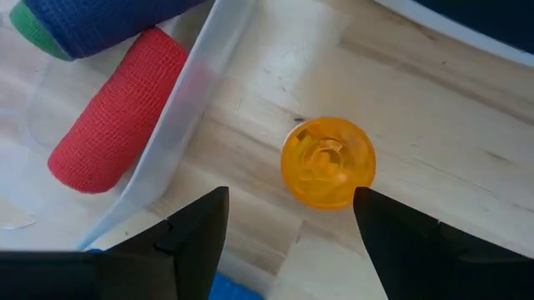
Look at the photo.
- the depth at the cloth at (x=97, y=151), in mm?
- 150 millimetres
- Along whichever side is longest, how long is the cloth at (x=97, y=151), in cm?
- 10.2 centimetres
